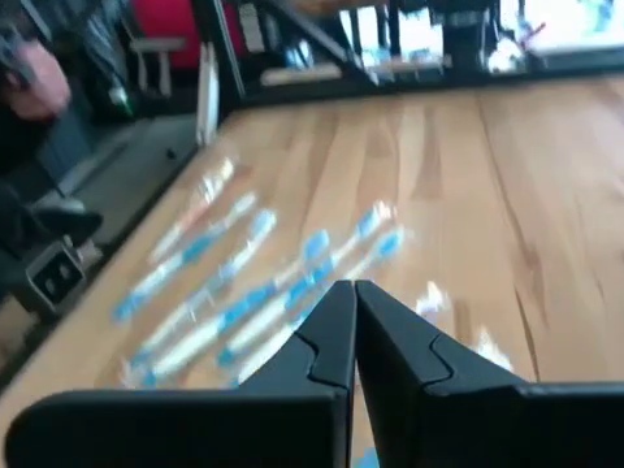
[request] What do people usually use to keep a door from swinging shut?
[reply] A doorstop
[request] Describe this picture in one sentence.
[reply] A blurry view past a dark gripper shows several blue and white toothbrushes, apparently in clear wrappers, lying on a wooden table.
[request] Next, the distance between the wrapped toothbrushes located at (320,271) and the point at (369,142). Report lengths in cm. Format: JSON
[reply] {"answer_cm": 23.2}
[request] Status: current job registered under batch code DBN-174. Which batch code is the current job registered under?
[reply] The current job is registered under batch code DBN-174.
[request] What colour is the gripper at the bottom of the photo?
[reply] Black
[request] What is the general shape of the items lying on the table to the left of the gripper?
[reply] Long and thin
[request] Find out if the point at (285,264) is farther than 20 centimeters from the camera
Format: JSON
[reply] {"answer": true}
[request] Would the wrapped toothbrushes located at (320,271) be more than 50 centimeters from the camera in this shot? Format: JSON
[reply] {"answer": false}
